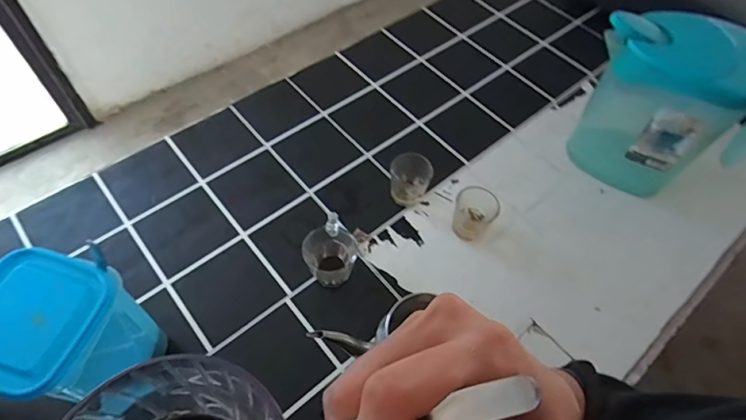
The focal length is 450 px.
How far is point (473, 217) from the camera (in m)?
0.527
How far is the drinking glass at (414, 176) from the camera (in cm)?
57.5
